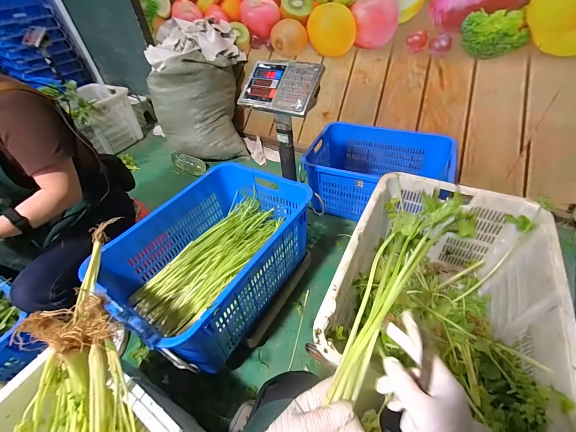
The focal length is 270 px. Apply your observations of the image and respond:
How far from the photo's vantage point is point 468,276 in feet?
3.358

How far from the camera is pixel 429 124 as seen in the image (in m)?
1.360

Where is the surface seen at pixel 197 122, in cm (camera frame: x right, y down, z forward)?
(-52.9, -54.8, 158.3)

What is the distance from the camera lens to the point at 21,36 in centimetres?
192.7

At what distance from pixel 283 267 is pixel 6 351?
0.769 meters

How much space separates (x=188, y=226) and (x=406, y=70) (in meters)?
1.151

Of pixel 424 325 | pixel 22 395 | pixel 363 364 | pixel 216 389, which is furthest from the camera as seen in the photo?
pixel 216 389

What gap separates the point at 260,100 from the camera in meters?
0.790

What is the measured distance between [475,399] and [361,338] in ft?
1.358

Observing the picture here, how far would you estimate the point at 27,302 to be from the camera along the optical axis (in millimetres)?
666

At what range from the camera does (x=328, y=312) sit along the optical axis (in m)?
0.607

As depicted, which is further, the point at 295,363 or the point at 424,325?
the point at 295,363

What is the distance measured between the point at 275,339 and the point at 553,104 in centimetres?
152.0

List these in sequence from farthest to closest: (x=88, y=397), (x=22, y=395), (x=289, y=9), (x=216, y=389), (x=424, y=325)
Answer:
(x=289, y=9)
(x=216, y=389)
(x=424, y=325)
(x=22, y=395)
(x=88, y=397)

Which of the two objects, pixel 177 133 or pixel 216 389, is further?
pixel 177 133

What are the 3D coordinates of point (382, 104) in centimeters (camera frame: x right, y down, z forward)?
(45.6, -53.8, 129.9)

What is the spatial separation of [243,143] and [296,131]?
0.390 metres

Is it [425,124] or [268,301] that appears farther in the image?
[425,124]

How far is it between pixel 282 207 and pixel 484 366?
718 millimetres

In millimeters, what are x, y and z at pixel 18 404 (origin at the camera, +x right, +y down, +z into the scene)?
(-562, 393, 564)

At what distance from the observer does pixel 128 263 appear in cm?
81.9

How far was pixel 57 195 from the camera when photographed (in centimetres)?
69.8

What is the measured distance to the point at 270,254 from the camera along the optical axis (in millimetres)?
762
